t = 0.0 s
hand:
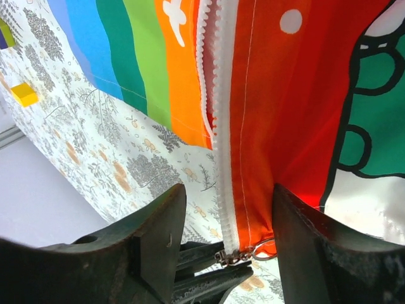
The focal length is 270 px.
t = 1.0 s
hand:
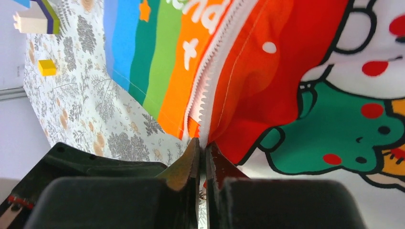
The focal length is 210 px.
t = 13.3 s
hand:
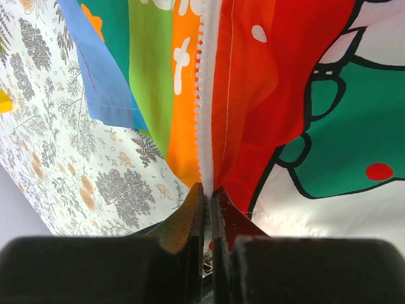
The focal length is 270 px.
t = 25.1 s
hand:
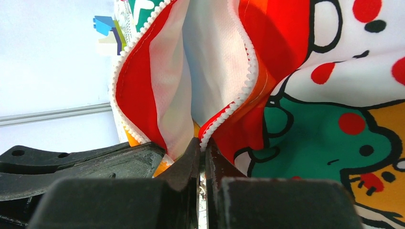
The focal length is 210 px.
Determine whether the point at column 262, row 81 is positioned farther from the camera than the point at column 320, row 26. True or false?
True.

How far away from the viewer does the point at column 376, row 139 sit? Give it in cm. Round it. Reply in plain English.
The point at column 376, row 139 has a depth from the camera of 8cm.

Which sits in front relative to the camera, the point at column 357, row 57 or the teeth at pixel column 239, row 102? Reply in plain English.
In the comparison between the point at column 357, row 57 and the teeth at pixel column 239, row 102, the closer to the camera is the point at column 357, row 57.

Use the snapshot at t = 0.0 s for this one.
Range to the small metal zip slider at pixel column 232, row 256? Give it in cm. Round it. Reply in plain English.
Along the camera's viewing axis, the small metal zip slider at pixel column 232, row 256 is 14cm out.

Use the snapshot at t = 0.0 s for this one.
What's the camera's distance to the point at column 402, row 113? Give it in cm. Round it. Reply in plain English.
The distance between the lens and the point at column 402, row 113 is 10cm.

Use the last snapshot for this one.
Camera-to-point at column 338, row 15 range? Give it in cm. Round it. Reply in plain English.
The camera sees the point at column 338, row 15 at a depth of 9cm.

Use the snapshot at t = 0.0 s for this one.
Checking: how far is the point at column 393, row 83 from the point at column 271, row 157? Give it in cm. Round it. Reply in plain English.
The estimated distance from the point at column 271, row 157 to the point at column 393, row 83 is 6cm.

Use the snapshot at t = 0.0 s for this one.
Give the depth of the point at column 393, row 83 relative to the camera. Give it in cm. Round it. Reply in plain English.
Seen from the camera, the point at column 393, row 83 lies at a depth of 10cm.

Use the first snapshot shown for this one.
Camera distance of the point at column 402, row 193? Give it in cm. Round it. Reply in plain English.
The camera sees the point at column 402, row 193 at a depth of 12cm.

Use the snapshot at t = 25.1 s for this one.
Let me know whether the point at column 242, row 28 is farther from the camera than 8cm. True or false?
True.

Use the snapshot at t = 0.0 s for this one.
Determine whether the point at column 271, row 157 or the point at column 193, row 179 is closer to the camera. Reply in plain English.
When the point at column 271, row 157 and the point at column 193, row 179 are compared by distance to the camera, the closer is the point at column 271, row 157.

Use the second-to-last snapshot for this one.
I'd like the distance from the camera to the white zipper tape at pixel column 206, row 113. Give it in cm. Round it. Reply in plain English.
The distance between the lens and the white zipper tape at pixel column 206, row 113 is 12cm.

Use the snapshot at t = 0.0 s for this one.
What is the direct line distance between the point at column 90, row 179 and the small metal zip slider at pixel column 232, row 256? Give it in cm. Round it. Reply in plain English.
A string stretched from the point at column 90, row 179 to the small metal zip slider at pixel column 232, row 256 would measure 52cm.

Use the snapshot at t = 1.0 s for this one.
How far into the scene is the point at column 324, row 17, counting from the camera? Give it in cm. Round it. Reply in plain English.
The depth at the point at column 324, row 17 is 12cm.

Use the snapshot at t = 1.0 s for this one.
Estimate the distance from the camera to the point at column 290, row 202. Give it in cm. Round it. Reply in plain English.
In camera coordinates, the point at column 290, row 202 has a depth of 3cm.

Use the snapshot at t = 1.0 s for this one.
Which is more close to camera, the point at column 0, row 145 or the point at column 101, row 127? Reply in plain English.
Between the point at column 0, row 145 and the point at column 101, row 127, the one closer to the camera is the point at column 101, row 127.

